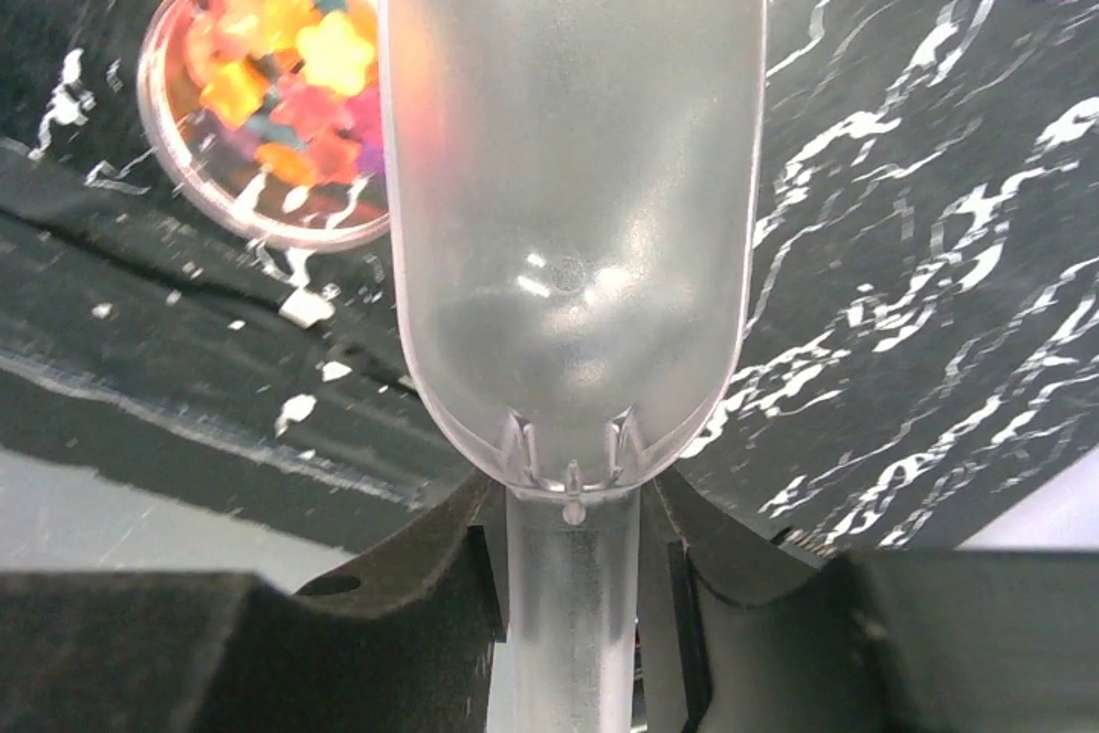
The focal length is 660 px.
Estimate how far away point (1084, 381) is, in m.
0.417
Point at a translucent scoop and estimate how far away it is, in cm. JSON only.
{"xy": [576, 106], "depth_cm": 10.3}
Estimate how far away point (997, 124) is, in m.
0.299
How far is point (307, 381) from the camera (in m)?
0.321
